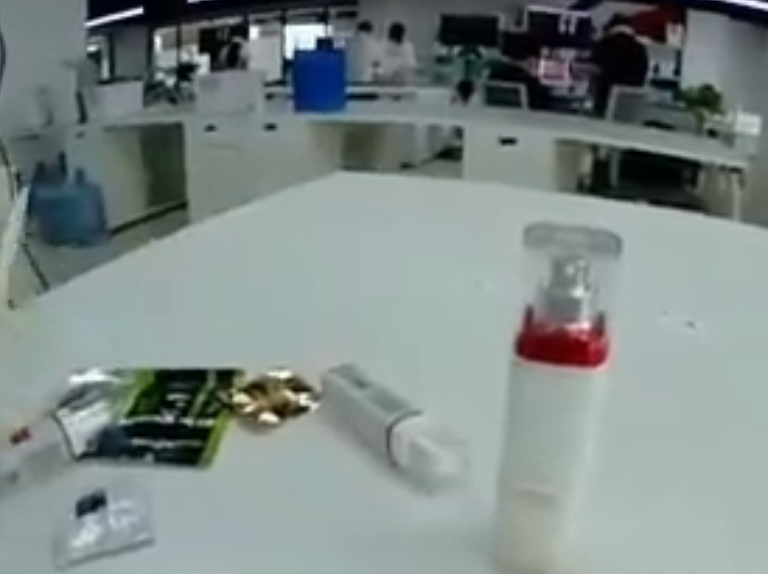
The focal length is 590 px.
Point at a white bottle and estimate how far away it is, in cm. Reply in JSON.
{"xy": [559, 348], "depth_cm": 22.8}
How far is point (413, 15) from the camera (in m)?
5.369
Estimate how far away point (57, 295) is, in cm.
58.1
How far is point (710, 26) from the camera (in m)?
4.638
